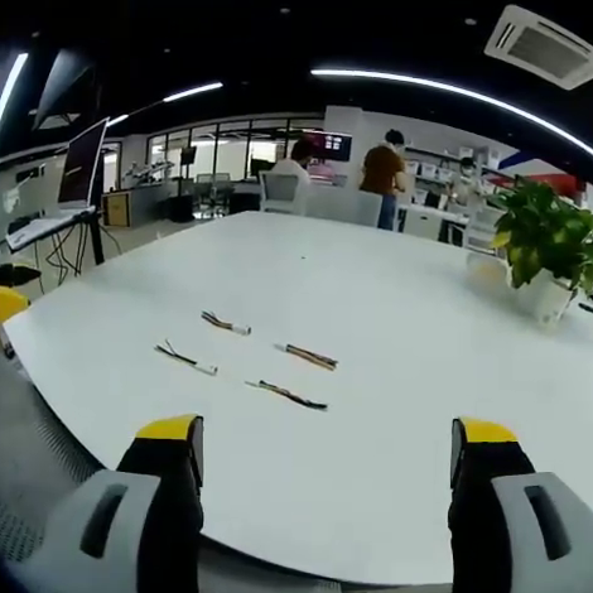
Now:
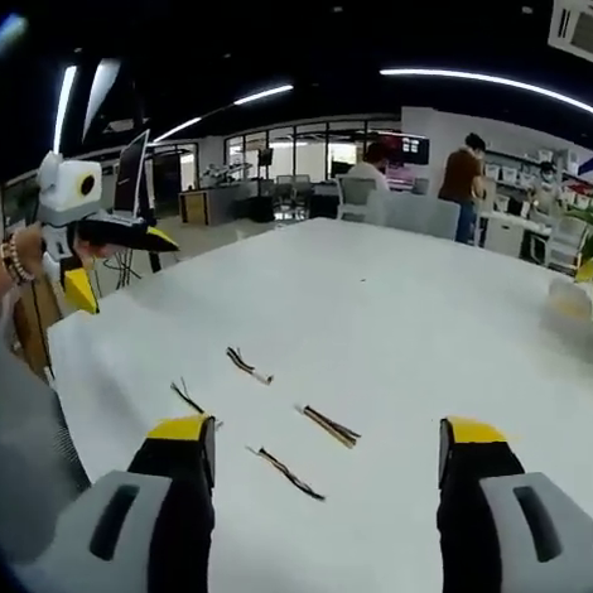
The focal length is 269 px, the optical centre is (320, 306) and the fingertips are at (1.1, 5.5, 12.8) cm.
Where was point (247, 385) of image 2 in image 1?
[229, 337]
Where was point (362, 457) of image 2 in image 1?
[345, 376]
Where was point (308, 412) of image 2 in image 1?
[290, 349]
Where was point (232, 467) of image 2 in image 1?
[237, 400]
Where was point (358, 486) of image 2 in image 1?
[349, 395]
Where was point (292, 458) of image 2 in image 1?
[287, 383]
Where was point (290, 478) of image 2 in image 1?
[293, 398]
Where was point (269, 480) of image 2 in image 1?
[274, 403]
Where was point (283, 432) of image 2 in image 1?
[272, 366]
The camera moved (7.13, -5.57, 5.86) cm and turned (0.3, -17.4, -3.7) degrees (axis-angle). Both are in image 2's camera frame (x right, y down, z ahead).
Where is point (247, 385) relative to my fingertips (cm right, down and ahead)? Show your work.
Match in image 1: (229, 337)
Lens distortion: small
Without the rotation = (229, 337) rotated by (-0.3, 17.4, 3.7) degrees = (312, 334)
Parallax in x = 312 - 247 = 65 px
Pixels from centre = 312 - 320 = -8 px
Depth = (focal length · move right - pixels from centre · move ahead) / parallax = (269 · 7.13 - (-8) · 5.86) / 65 = (1917.97 - (-46.88)) / 65 = 1964.85 / 65 = 30.2 cm
Right of the camera ≈ -8.7 cm
Down from the camera ≈ 9.5 cm
Offset = (right, down, depth) - fingertips = (-8.7, 9.5, 30.2) - (1.1, 5.5, 12.8) = (-9.8, 4.0, 17.4) cm
Would closing now pinch that exact spot? no
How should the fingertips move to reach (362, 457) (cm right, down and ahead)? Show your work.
Match in image 1: (345, 376)
Lens distortion: too large to triangulate
Depth by eye ≈ 22.3 cm
Right of the camera ≈ 4.0 cm
Down from the camera ≈ 14.3 cm
Offset = (right, down, depth) - fingertips = (4.0, 14.3, 22.3) - (1.1, 5.5, 12.8) = (2.9, 8.8, 9.5) cm
Would closing now pinch that exact spot? no
